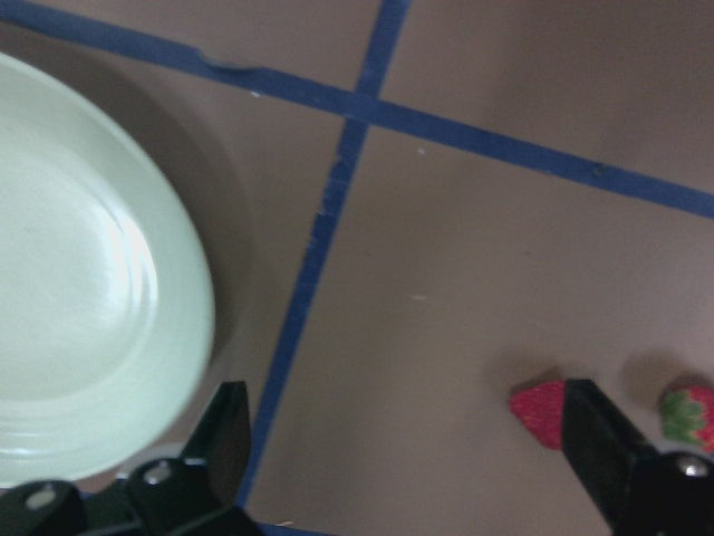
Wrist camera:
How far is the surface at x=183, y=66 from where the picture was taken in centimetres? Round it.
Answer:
19 centimeters
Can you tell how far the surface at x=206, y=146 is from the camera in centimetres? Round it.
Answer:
20 centimeters
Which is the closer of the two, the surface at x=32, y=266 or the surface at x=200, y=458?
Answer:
the surface at x=200, y=458
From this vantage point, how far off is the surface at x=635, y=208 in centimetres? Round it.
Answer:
22 centimeters
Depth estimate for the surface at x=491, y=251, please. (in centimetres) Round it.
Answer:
23 centimeters
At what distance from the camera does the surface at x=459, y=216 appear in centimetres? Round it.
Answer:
22 centimeters
